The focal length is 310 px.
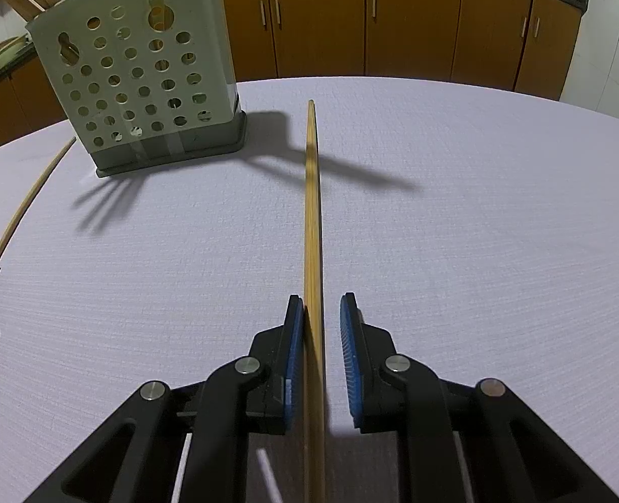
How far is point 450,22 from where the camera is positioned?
982mm

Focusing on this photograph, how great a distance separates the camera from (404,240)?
160 millimetres

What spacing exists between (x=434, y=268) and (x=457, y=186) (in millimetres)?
70

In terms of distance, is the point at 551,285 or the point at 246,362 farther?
the point at 551,285

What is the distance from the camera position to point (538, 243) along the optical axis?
15.1 cm

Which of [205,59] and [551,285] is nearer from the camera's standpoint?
[551,285]

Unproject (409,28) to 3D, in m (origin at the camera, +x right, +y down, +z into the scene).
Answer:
(0.424, -0.948, 1.030)

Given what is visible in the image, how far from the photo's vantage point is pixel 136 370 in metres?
0.124

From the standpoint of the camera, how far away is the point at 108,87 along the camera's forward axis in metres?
0.157

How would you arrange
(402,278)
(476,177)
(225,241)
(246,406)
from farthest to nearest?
(476,177)
(225,241)
(402,278)
(246,406)

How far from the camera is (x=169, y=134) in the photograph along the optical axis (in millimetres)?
199

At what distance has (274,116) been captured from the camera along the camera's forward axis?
0.799ft

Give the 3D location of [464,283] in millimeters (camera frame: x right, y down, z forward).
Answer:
(77, 17, 142)

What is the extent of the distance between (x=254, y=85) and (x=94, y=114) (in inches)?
6.72

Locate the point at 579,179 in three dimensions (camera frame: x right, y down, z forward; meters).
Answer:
(0.228, -0.056, 0.184)

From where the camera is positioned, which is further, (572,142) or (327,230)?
(572,142)

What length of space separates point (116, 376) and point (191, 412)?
8.5 centimetres

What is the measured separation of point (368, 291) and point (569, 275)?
0.409 ft

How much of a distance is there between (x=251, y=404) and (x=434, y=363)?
0.085m

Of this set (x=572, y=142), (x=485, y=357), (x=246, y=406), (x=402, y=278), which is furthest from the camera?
(x=572, y=142)

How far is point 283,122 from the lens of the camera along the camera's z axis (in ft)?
0.778

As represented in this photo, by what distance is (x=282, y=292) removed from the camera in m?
0.147

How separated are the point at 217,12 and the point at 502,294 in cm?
23.2
